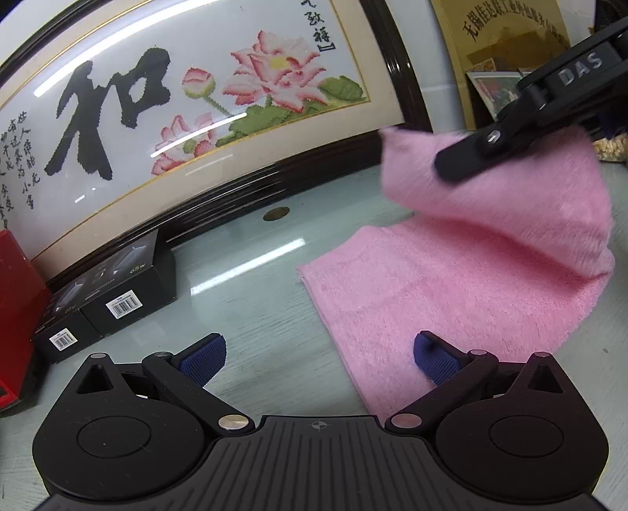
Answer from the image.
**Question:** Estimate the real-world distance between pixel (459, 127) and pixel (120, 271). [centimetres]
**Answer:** 61.4 centimetres.

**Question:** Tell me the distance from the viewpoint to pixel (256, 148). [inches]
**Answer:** 14.2 inches.

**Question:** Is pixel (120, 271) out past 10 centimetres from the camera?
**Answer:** Yes.

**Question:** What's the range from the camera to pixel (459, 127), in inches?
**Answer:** 19.6 inches.

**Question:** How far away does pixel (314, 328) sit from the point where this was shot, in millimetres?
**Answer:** 200 millimetres.

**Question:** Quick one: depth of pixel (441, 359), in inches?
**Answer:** 4.4 inches.

